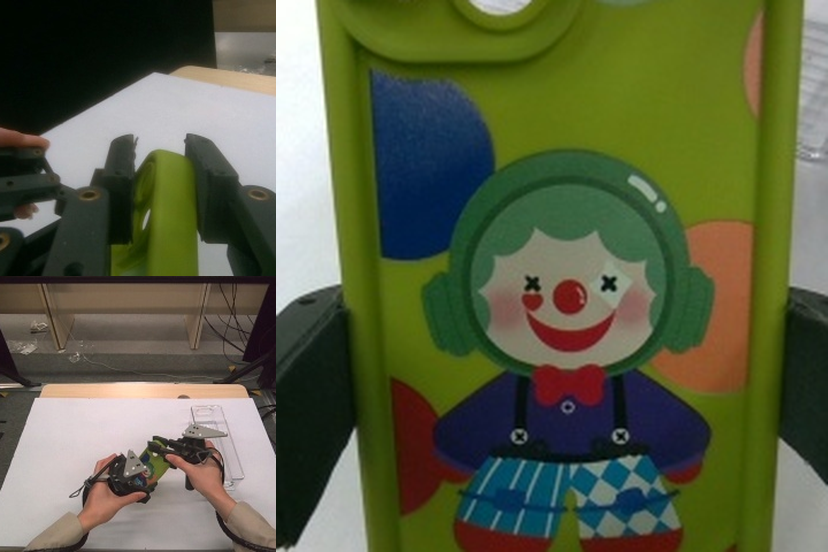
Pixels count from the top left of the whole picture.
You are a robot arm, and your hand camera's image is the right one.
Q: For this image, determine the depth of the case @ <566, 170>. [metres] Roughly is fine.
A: 0.08 m
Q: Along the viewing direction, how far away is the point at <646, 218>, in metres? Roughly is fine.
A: 0.08 m
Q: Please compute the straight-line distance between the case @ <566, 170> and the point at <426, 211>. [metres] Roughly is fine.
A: 0.02 m
